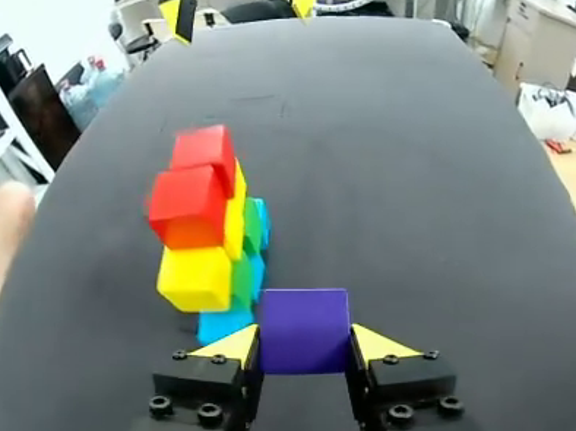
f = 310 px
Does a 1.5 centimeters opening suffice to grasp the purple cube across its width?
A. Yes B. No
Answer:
B
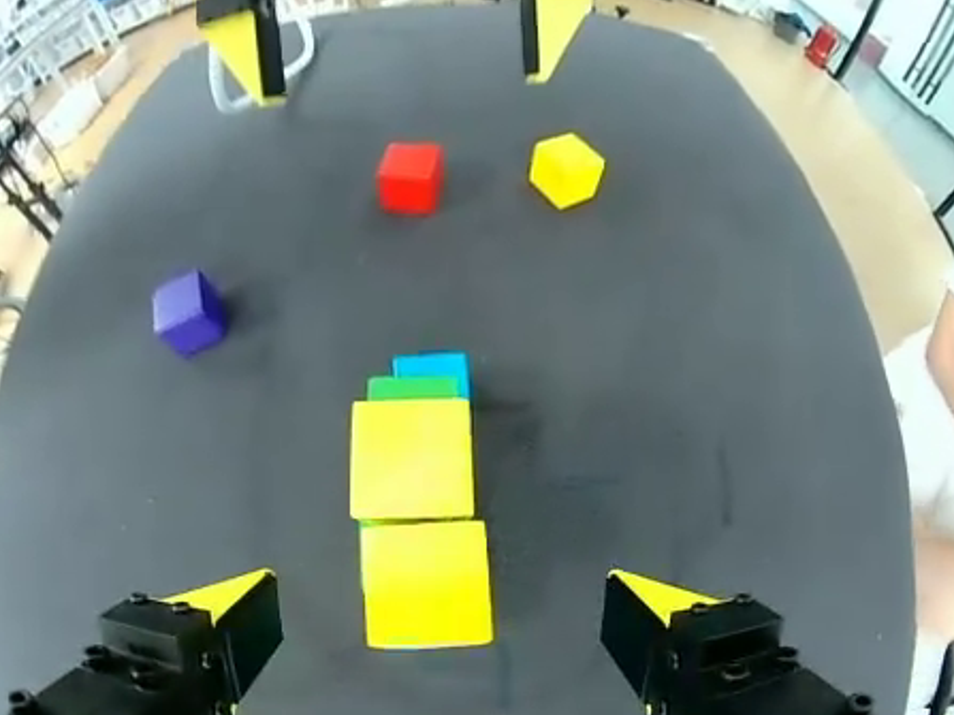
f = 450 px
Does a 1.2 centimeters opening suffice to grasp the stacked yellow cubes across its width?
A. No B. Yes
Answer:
A
